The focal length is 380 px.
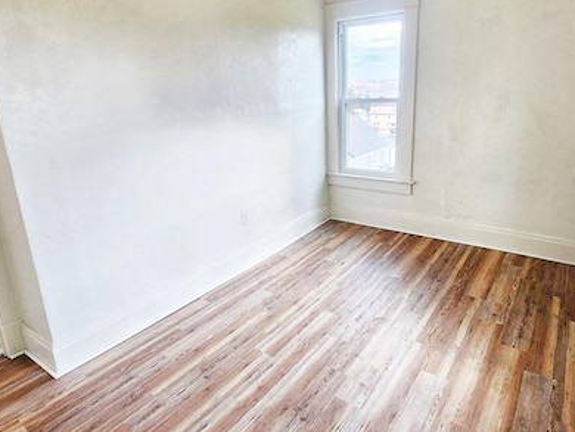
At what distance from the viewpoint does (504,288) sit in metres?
2.74

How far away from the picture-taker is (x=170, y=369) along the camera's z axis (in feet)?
7.19

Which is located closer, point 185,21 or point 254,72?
point 185,21

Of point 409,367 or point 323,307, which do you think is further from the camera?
point 323,307

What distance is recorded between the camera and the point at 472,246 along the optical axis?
3.40 m

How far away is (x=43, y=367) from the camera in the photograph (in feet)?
7.36

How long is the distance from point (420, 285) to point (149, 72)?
2375 millimetres

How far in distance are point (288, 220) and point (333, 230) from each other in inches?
22.6

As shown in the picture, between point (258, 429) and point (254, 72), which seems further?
point (254, 72)

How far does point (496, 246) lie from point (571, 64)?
60.9 inches

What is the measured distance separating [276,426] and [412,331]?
40.7 inches

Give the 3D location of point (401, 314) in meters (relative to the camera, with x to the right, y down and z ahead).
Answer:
(0.76, 0.64, 2.52)

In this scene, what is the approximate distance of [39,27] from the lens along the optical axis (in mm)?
1841

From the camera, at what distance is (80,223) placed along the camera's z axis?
7.04 ft

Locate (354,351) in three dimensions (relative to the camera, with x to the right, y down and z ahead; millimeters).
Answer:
(391, 774, 2218)

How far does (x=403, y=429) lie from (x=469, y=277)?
155 centimetres

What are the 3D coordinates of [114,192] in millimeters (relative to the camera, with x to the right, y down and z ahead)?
(-1017, -146, 2265)

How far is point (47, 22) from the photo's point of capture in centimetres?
187

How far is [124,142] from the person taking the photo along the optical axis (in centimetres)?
226

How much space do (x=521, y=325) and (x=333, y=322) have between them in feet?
3.76

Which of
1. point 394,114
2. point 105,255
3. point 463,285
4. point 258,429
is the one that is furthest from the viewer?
point 394,114

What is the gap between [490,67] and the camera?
2.95 m

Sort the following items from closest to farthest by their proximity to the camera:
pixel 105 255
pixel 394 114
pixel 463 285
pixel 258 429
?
pixel 258 429 < pixel 105 255 < pixel 463 285 < pixel 394 114
